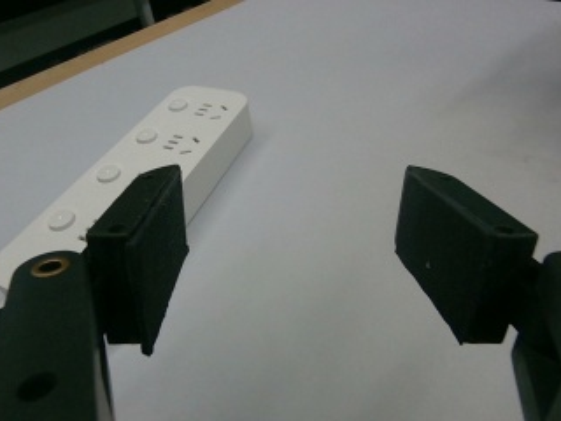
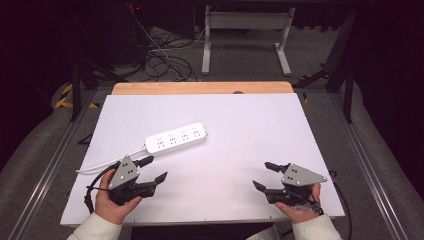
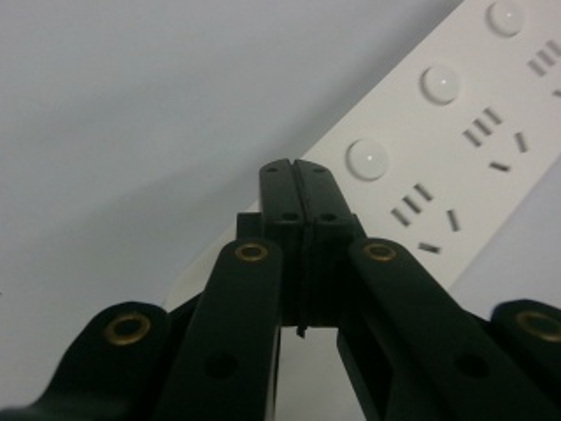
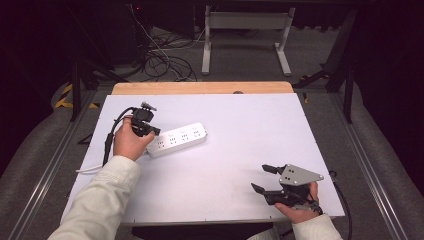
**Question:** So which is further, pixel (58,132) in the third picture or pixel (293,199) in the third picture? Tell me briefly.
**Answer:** Pixel (58,132) in the third picture is deeper.

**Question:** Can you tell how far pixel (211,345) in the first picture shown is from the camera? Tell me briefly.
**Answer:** Approximately 187 mm.

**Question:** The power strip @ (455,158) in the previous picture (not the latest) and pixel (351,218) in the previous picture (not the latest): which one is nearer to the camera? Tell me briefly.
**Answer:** The nearer one is pixel (351,218) in the previous picture (not the latest).

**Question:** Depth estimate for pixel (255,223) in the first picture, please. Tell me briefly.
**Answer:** Estimated at 242 mm.

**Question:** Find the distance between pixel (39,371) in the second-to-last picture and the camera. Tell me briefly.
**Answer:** Pixel (39,371) in the second-to-last picture sits about 135 mm away.

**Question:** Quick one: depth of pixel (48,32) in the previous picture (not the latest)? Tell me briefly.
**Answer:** It's about 157 mm away.

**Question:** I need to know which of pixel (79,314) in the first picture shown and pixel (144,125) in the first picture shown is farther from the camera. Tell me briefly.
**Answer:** I think pixel (144,125) in the first picture shown.

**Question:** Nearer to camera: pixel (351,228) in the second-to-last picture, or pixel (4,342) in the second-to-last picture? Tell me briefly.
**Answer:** Should be pixel (351,228) in the second-to-last picture.

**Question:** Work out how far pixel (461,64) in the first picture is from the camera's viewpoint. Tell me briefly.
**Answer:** Close to 369 mm.

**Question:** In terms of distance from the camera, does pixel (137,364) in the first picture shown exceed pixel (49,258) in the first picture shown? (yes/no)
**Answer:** yes

